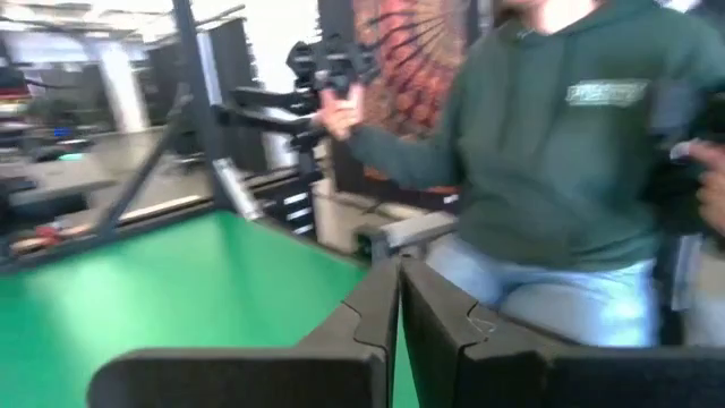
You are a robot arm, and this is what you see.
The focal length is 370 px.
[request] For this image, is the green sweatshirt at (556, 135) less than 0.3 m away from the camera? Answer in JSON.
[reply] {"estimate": false}
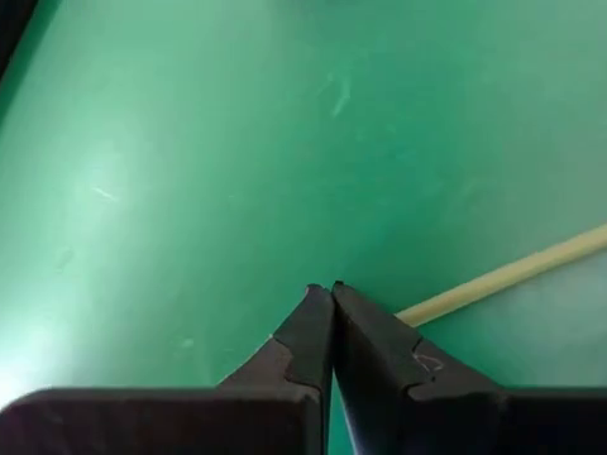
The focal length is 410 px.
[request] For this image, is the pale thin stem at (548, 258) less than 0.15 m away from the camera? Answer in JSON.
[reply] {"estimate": true}
